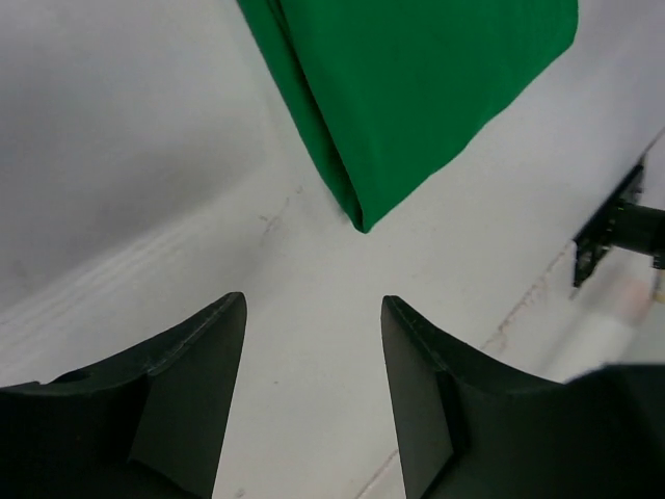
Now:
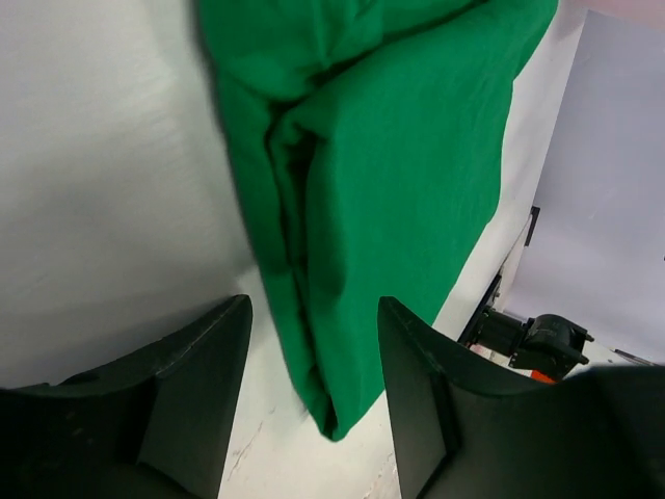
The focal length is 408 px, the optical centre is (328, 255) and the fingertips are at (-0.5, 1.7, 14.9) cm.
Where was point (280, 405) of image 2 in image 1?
[305, 186]
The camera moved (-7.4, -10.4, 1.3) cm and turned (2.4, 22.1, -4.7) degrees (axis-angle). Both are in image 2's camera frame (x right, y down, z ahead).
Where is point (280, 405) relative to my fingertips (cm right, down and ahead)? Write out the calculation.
Same point in image 1: (305, 186)
Lens distortion: small
Without the rotation = (305, 186) rotated by (-2.4, -22.1, 4.7) degrees = (142, 189)
Parallax in y = 189 - 405 = -216 px
Pixels from centre = 189 - 255 = -66 px
Depth = (focal length · move down - pixels from centre · move ahead) / parallax = (408 · (-10.4) - (-66) · 1.3) / (-216) = (-4243.2 - (-85.8)) / (-216) = -4157.4 / (-216) = 19.2 cm
Right of the camera = (x - centre x) · depth / focal length = (280 - 328) · 19.2 / 408 = -2.3 cm
Down from the camera = (y - centre y) · depth / focal length = (405 - 255) · 19.2 / 408 = 7.1 cm
From the fingertips = (right, down, depth) - fingertips = (-2.3, 7.1, 19.2) - (-0.5, 1.7, 14.9) = (-1.8, 5.4, 4.3) cm
Would the fingertips close on that exact spot? no
